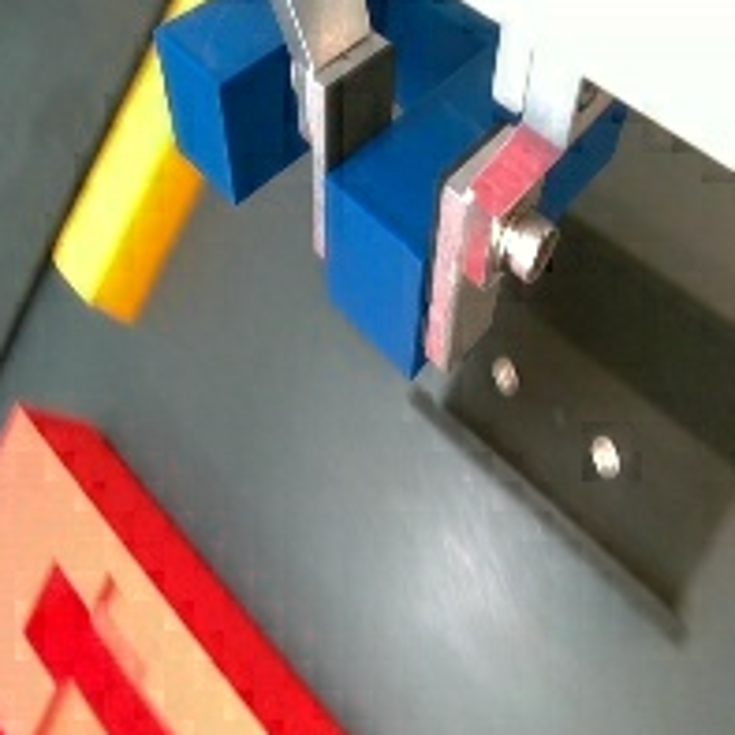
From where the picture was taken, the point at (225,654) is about 264 millimetres away.
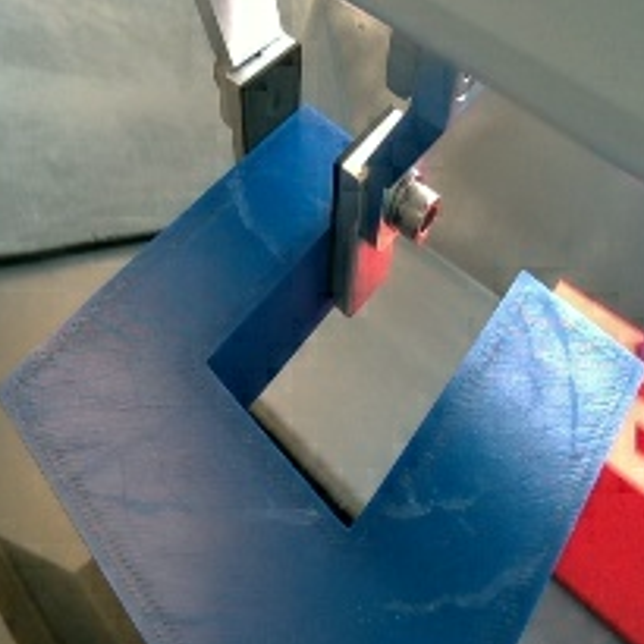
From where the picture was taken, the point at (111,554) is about 87 millimetres away.
